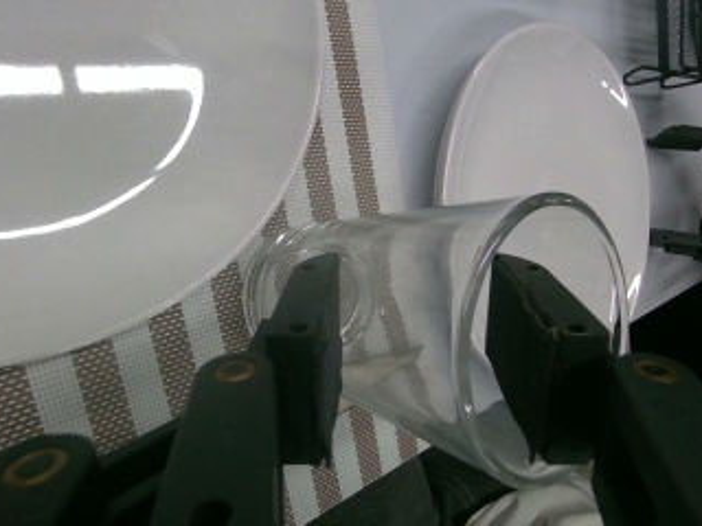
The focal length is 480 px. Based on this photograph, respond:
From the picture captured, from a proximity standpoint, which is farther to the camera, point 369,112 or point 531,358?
point 369,112

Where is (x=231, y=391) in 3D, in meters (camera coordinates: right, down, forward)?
(-0.016, 0.017, 0.065)

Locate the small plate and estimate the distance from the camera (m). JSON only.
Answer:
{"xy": [69, 165], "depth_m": 0.140}

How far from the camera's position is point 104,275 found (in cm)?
13.8

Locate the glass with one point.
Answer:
(431,318)

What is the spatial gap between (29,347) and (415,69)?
187 mm

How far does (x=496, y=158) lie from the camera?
24.5cm

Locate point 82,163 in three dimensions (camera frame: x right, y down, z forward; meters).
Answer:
(-0.079, -0.029, 0.142)

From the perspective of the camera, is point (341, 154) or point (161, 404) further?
point (341, 154)

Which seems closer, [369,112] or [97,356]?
[97,356]

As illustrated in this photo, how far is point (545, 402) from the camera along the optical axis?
7.7 centimetres

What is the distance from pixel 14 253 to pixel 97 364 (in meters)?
0.041

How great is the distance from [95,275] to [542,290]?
0.390 ft

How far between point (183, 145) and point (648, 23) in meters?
0.387

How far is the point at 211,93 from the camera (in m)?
0.162

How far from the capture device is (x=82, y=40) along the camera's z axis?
0.464 ft

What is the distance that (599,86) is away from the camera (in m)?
0.285

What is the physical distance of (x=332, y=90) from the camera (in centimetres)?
19.6

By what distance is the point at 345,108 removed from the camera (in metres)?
0.200
